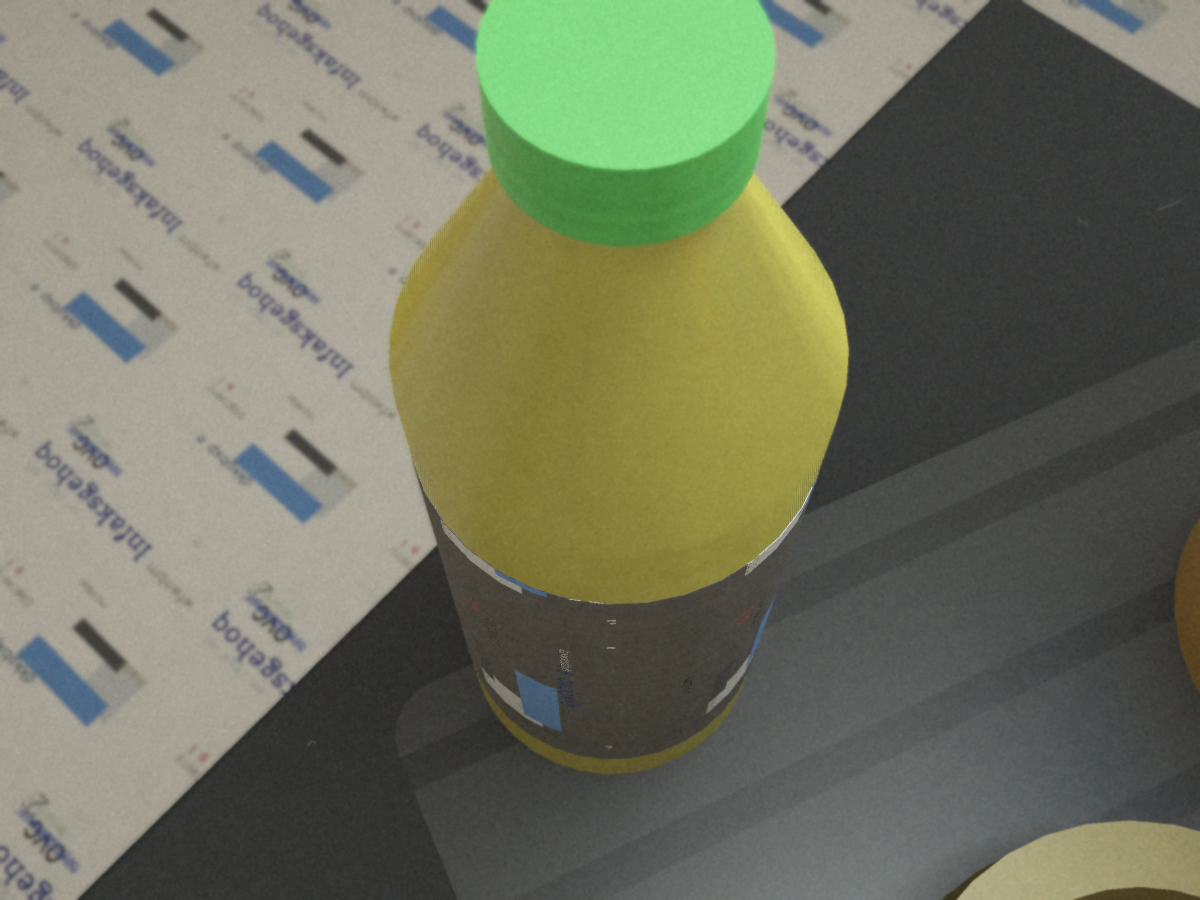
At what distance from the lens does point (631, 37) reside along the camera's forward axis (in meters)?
0.14

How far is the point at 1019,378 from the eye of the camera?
1.105ft

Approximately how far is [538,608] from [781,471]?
46mm

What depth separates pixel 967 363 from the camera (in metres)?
0.34

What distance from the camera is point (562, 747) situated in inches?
10.96

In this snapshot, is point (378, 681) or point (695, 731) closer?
point (695, 731)

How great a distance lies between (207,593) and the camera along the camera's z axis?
3.981 ft

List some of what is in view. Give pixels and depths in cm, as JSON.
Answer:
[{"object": "bottle", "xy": [618, 375], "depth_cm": 15.6}]

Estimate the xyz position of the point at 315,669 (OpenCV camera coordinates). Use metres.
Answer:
(-0.065, 0.050, 0.305)

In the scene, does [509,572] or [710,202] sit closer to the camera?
[710,202]

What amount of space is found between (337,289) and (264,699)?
1.385ft

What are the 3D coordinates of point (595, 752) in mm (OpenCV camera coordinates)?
(-1, 62, 276)

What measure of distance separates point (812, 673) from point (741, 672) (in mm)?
41

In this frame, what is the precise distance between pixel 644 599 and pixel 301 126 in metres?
1.35

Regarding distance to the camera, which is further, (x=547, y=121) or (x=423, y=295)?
(x=423, y=295)

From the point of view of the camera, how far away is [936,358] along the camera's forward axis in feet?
1.11

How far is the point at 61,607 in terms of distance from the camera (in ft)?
3.96

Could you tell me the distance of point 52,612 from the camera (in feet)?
3.96
